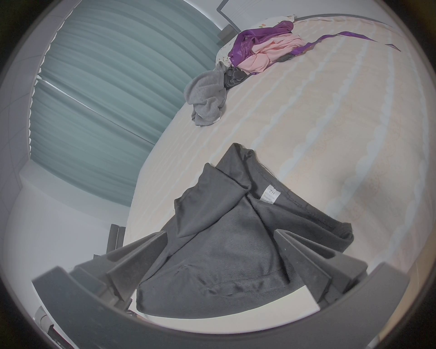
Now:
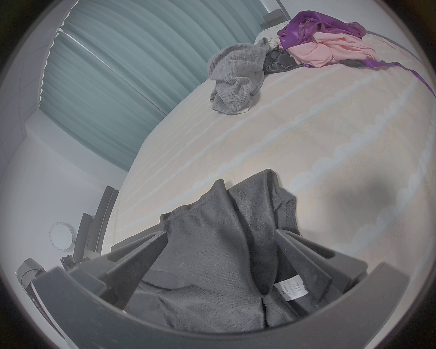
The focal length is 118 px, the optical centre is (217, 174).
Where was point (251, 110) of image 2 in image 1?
[221, 117]
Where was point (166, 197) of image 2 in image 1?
[176, 195]
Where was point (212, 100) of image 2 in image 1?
[193, 119]
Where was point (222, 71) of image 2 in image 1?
[195, 97]
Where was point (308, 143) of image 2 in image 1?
[255, 123]
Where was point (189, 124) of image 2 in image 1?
[180, 143]
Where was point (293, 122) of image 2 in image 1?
[247, 115]
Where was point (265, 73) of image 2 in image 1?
[226, 89]
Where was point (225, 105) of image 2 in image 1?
[204, 119]
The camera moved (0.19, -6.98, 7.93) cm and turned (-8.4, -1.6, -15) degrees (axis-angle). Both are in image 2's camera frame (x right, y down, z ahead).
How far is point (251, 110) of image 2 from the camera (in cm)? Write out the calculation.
In image 1: (221, 117)
Lens distortion: too large to triangulate
Depth ≈ 21.2 cm
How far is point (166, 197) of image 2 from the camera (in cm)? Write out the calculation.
In image 1: (176, 195)
Lens distortion: small
Corrected for the turn = (176, 195) rotated by (8.4, 1.6, 15) degrees = (178, 167)
Disparity in y = 167 - 197 = -30 px
Pixels from centre = 167 - 174 = -7 px
Depth = (focal length * move down - pixels from centre * move ahead) / disparity = (118 * (-6.98) - (-7) * 7.93) / (-30) = (-823.64 - (-55.51)) / (-30) = -768.13 / (-30) = 25.6 cm
